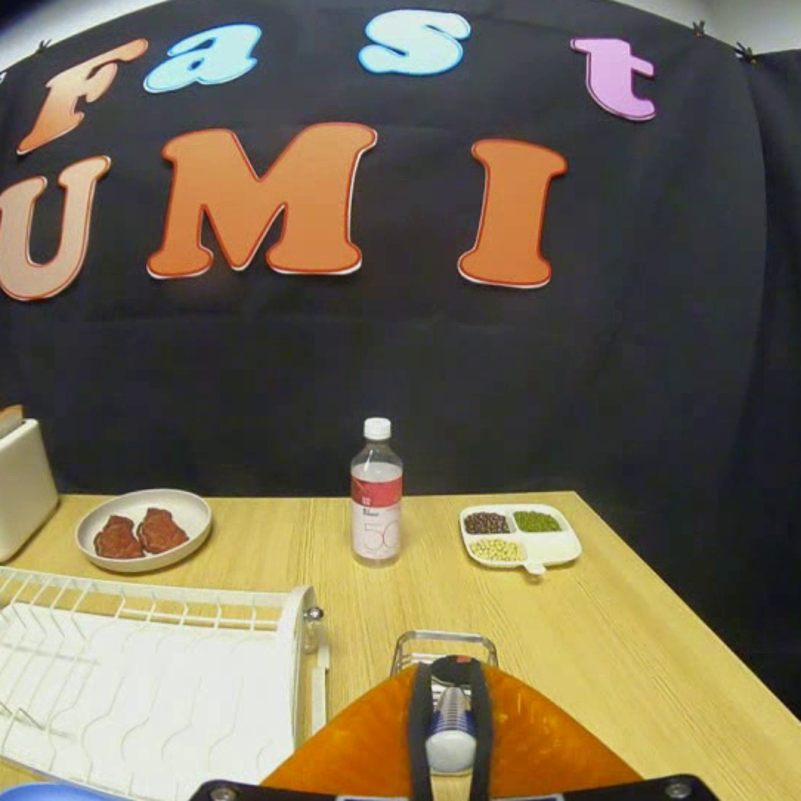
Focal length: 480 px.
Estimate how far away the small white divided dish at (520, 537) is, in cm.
64.3
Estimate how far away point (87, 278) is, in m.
0.567
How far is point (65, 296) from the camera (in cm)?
56.9
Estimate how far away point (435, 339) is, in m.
0.727
